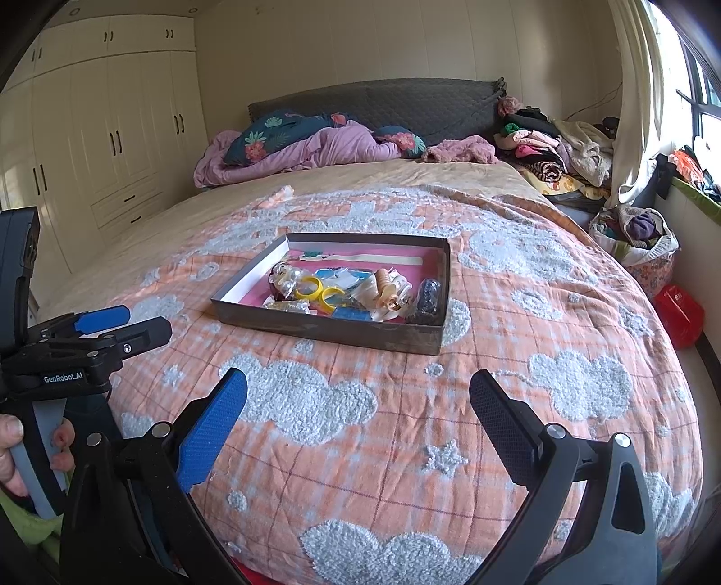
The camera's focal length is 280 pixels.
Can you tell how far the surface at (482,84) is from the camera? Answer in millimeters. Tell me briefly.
1487 mm from the camera.
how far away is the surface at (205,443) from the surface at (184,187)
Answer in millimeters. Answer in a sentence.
I get 2966 mm.
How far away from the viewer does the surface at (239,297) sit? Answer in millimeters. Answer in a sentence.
I'd estimate 400 mm.
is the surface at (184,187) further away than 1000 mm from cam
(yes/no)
yes
